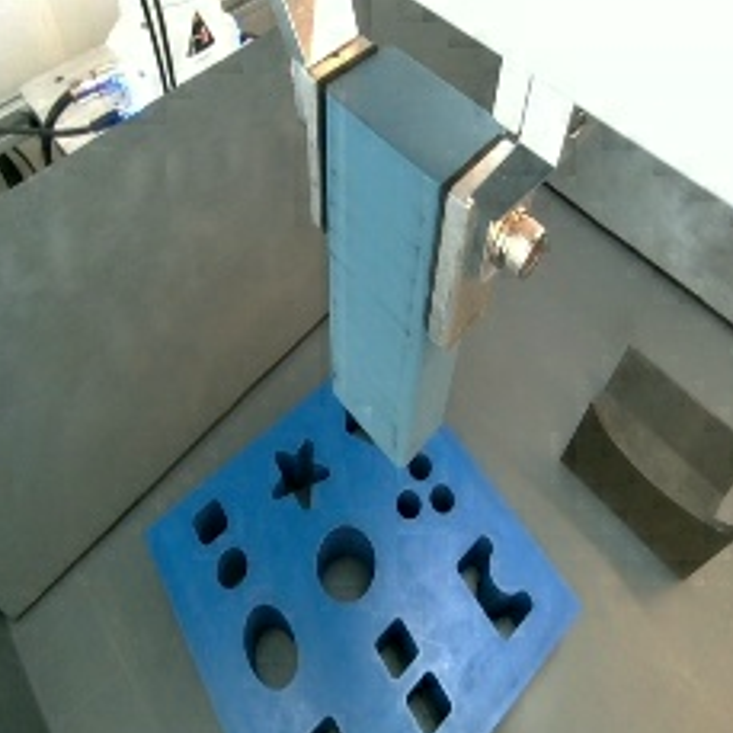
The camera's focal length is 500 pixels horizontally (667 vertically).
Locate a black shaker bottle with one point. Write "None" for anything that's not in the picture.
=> None
So how far away from us is the blue board at <363, 603> in this picture (millimeters)? Tell me briefly. Write "None" for anything that's not in the picture.
=> Maybe 351 millimetres.
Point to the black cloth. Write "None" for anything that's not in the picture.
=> None
